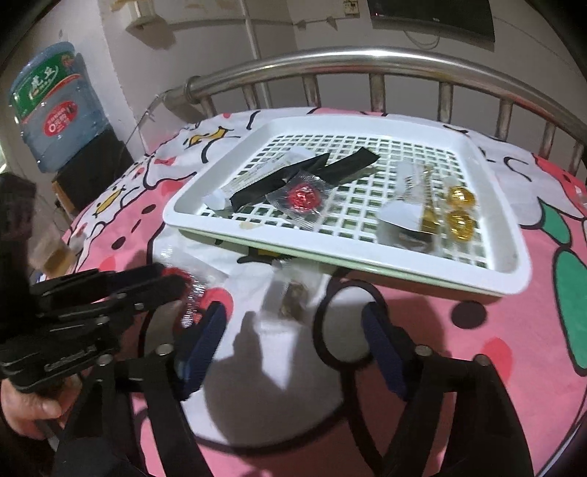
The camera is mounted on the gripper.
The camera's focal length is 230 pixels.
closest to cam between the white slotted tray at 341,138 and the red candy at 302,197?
red candy
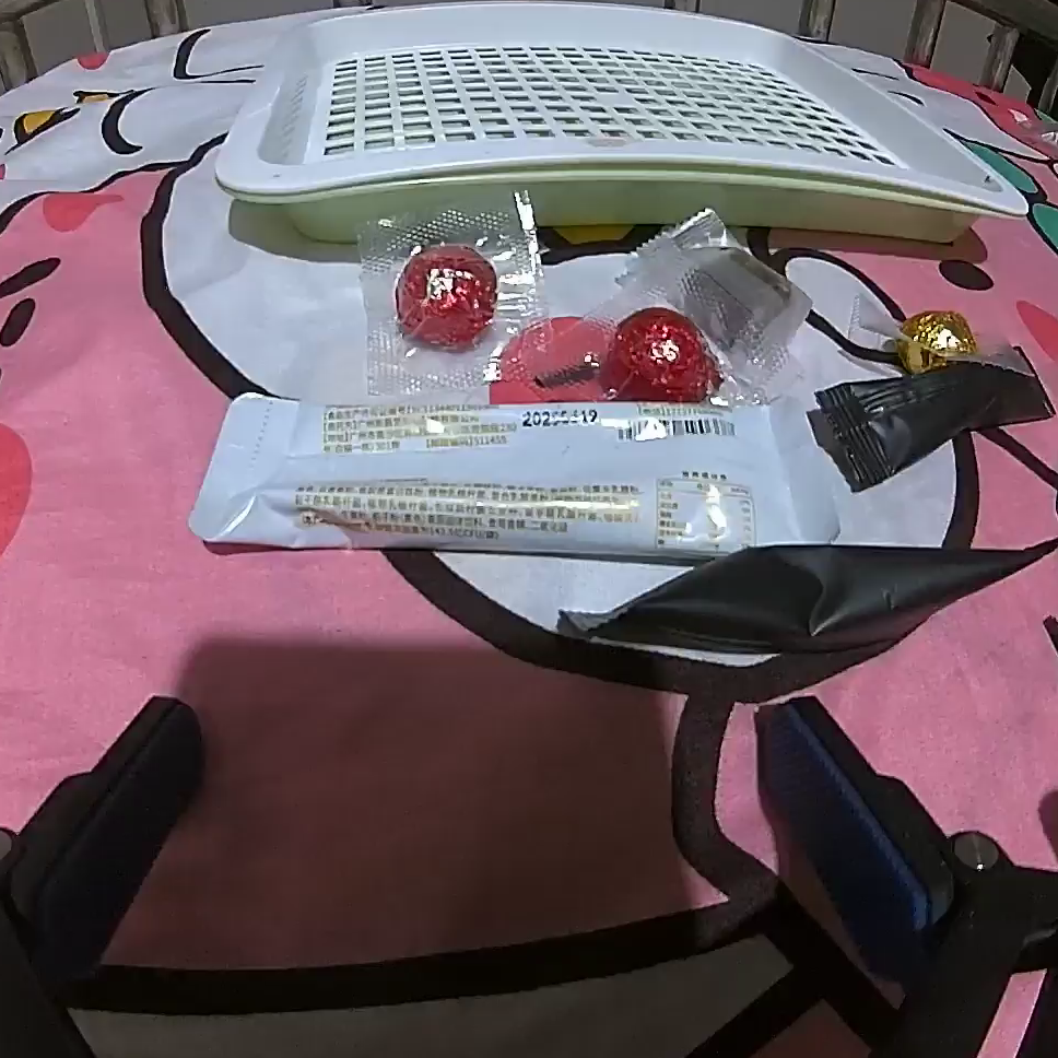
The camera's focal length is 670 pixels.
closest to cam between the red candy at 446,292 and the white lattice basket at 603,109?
red candy
